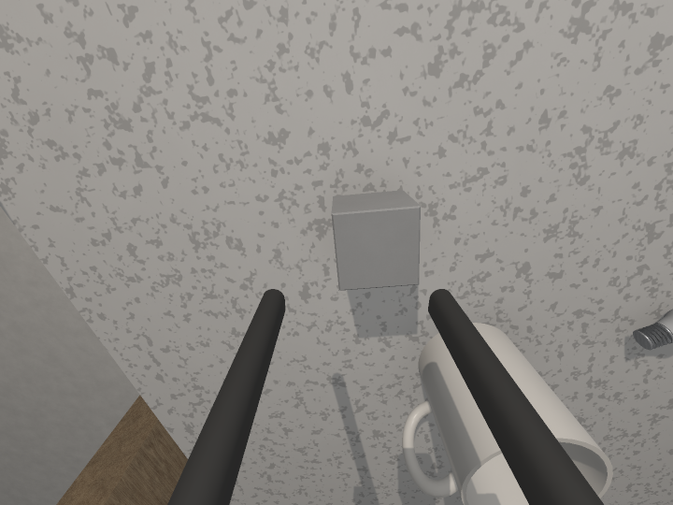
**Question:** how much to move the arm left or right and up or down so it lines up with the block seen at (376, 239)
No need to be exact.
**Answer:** right 13 mm, up 18 mm

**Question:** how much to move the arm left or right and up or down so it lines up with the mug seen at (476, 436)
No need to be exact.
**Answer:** right 74 mm, down 92 mm

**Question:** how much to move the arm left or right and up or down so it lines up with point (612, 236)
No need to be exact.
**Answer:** right 199 mm, up 4 mm

